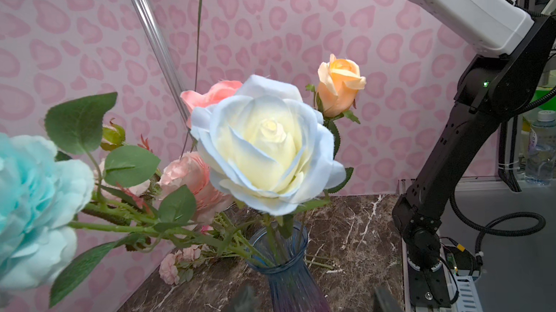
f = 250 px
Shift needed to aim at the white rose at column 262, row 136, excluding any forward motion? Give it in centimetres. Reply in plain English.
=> Needs 2.6 centimetres left and 3.9 centimetres up to point at the white rose at column 262, row 136.
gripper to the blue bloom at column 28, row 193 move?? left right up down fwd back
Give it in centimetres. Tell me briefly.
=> Roughly 12.9 centimetres left, 2.5 centimetres up and 3.1 centimetres forward.
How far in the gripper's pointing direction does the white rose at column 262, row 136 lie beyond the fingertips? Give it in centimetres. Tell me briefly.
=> Close to 6.0 centimetres.
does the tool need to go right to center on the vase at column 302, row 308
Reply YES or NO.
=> NO.
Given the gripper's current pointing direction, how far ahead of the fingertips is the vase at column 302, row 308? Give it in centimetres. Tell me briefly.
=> Estimated 19.1 centimetres.
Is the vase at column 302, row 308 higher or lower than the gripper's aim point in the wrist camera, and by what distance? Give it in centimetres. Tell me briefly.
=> Just 29.4 centimetres down.
